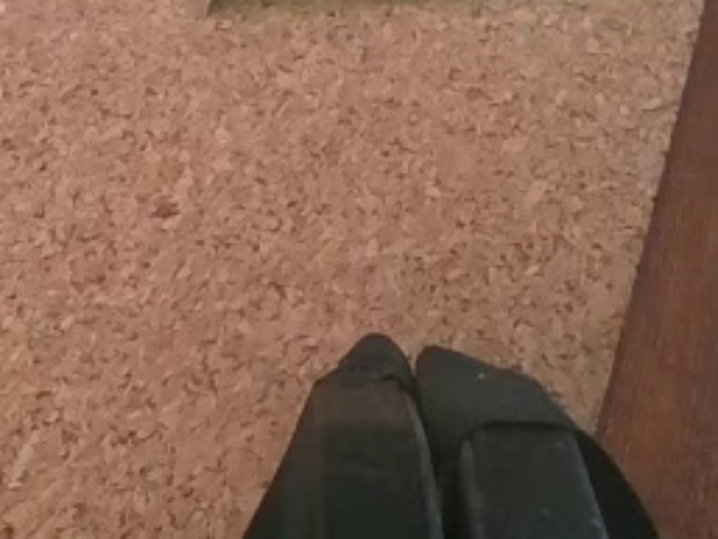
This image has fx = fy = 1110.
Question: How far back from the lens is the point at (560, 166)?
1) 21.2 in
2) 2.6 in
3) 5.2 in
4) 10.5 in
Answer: 3

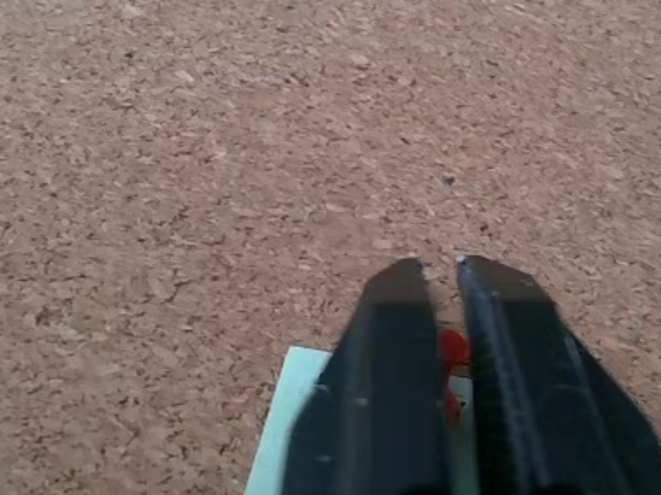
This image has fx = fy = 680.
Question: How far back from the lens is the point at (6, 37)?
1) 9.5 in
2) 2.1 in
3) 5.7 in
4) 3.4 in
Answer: 3

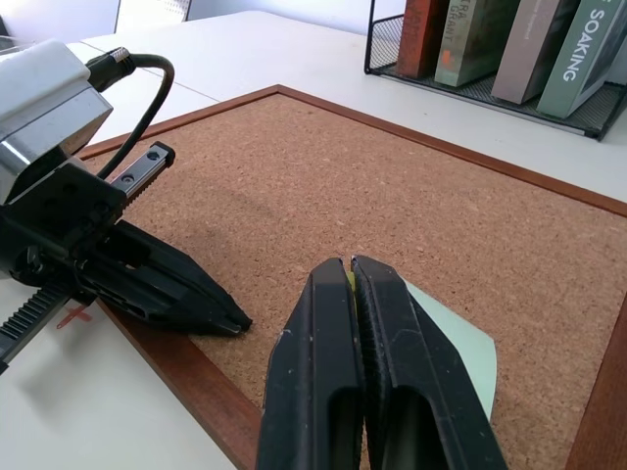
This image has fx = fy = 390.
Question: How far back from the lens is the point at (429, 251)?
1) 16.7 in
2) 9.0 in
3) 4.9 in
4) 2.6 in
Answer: 2

